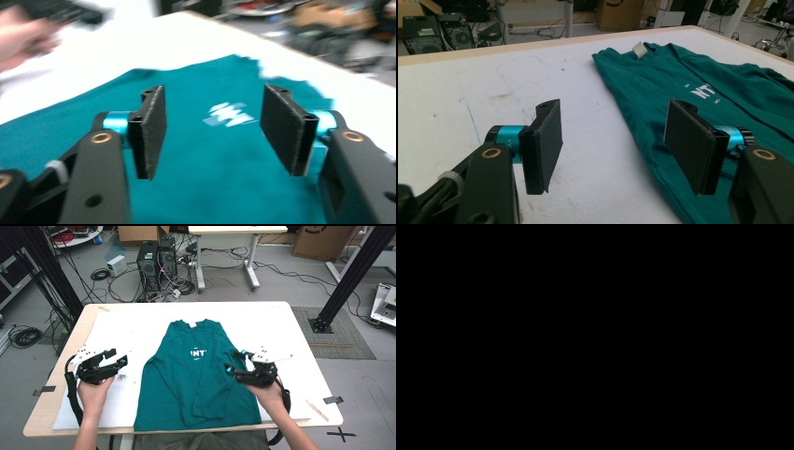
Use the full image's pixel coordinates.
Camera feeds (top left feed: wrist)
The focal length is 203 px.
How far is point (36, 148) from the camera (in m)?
0.255
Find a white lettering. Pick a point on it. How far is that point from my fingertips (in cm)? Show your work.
Where the fingertips would meet: pixel (213, 127), depth: about 11.2 cm
White lettering: pixel (231, 115), depth: about 31.0 cm
Ahead = object depth - fingertip depth = 31.0 - 11.2 = 19.8 cm
Right of the fingertips: about 4.2 cm
Down from the fingertips: about -0.4 cm
Total distance = sqrt(ahead^2 + right^2 + down^2) = sqrt(19.8^2 + 4.2^2 + (-0.4)^2) = 20.2 cm
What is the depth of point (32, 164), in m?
0.237
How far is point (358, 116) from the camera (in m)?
0.312
